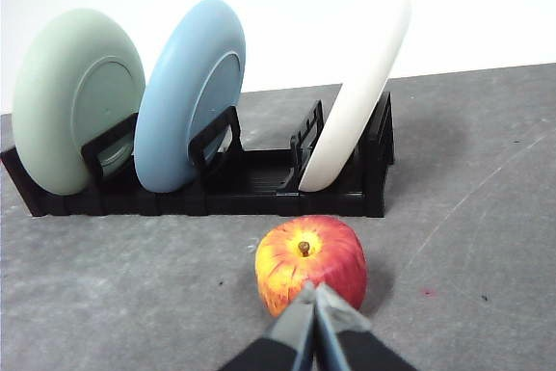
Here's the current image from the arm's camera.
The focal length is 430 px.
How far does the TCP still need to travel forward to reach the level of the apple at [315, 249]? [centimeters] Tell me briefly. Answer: Estimated 12.7 cm.
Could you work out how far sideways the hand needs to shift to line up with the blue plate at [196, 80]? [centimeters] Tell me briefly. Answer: 9.9 cm left, roughly.
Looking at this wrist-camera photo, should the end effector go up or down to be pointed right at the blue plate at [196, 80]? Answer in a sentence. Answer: Go up.
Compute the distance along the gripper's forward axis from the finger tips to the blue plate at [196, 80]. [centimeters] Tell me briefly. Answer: 26.4 cm ahead.
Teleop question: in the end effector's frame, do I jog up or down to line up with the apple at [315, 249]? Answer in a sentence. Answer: You'd move down.
